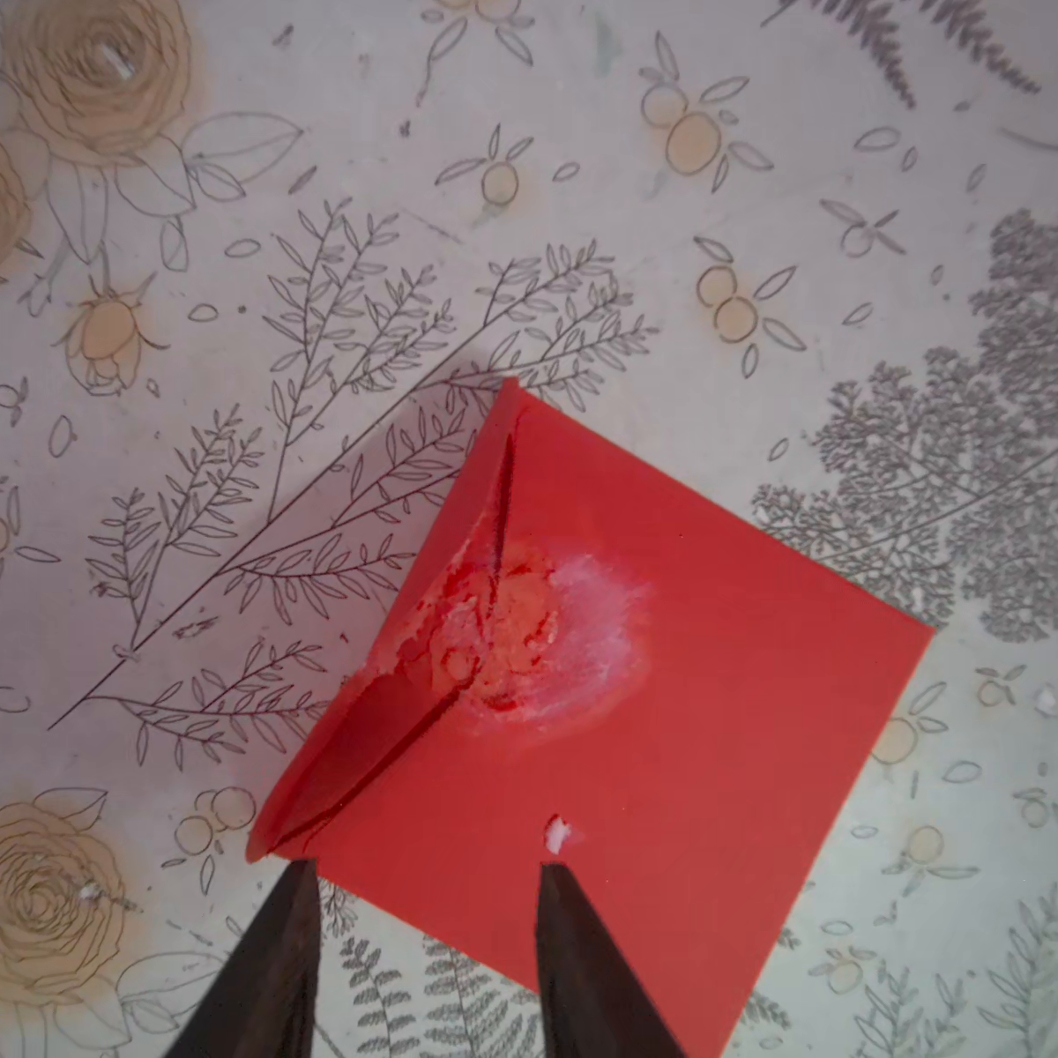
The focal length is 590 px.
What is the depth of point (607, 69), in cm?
12.3
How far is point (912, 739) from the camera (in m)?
0.13
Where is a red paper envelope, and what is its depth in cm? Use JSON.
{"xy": [625, 670], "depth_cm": 12.8}
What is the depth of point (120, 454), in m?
0.12
